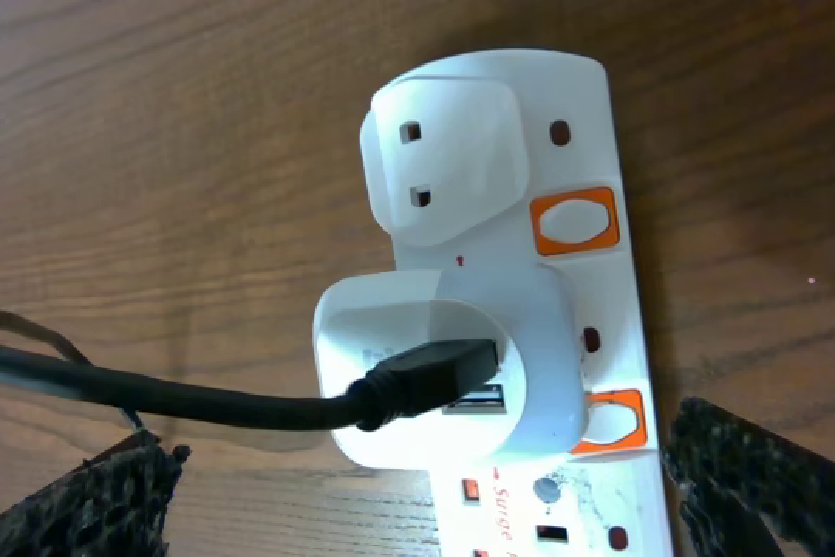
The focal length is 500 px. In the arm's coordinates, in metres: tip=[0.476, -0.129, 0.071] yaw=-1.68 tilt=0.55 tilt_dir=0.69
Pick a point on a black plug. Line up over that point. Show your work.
Black plug: pixel (432, 373)
Going straight down, the gripper lands at: (436, 424)
Gap right in the image ≈ 0.009 m
Gap up in the image ≈ 0.018 m
Image right, in the arm's axes = (cos(yaw), sin(yaw)) = (cos(-1.68), sin(-1.68)) = (-0.109, -0.994)
Image up, in the arm's axes = (-sin(yaw), cos(yaw)) = (0.994, -0.109)
Move = gap right · image right + gap up · image up = 0.009 · (-0.109, -0.994) + 0.018 · (0.994, -0.109) = (0.017, -0.011) m
Target = tip + move = (0.476, -0.129) + (0.017, -0.011) = (0.493, -0.140) m
Distance to move = √(0.017² + (-0.011)²) = 0.02025 m
Lined up to begin with (within 0.02 m)? 0.02025 ≥ 0.02, so no
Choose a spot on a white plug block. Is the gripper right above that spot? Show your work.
White plug block: pixel (453, 163)
Going straight down, the gripper lands at: (436, 424)
Gap right in the image ≈ -0.006 m (measured parallel to the ground, though from here the point appears right of the landing spot)
Gap up in the image ≈ 0.064 m
Image right, in the arm's axes = (cos(yaw), sin(yaw)) = (cos(-1.68), sin(-1.68)) = (-0.109, -0.994)
Image up, in the arm's axes = (-sin(yaw), cos(yaw)) = (0.994, -0.109)
Move = gap right · image right + gap up · image up = -0.006 · (-0.109, -0.994) + 0.064 · (0.994, -0.109) = (0.064, -0.001) m
Target = tip + move = (0.476, -0.129) + (0.064, -0.001) = (0.540, -0.130) m
Distance to move = √(0.064² + (-0.001)²) = 0.064 m
Lined up (within 0.02 m)? 0.064 ≥ 0.02, so no
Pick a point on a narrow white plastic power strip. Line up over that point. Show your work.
Narrow white plastic power strip: pixel (574, 503)
Going straight down, the gripper lands at: (436, 424)
Gap right in the image ≈ 0.027 m
Gap up in the image ≈ -0.030 m
Image right, in the arm's axes = (cos(yaw), sin(yaw)) = (cos(-1.68), sin(-1.68)) = (-0.109, -0.994)
Image up, in the arm's axes = (-sin(yaw), cos(yaw)) = (0.994, -0.109)
Move = gap right · image right + gap up · image up = 0.027 · (-0.109, -0.994) + (-0.030) · (0.994, -0.109) = (-0.033, -0.024) m
Target = tip + move = (0.476, -0.129) + (-0.033, -0.024) = (0.443, -0.153) m
Distance to move = √((-0.033)² + (-0.024)²) = 0.041 m
Lined up to begin with (within 0.02 m)? 0.041 ≥ 0.02, so no
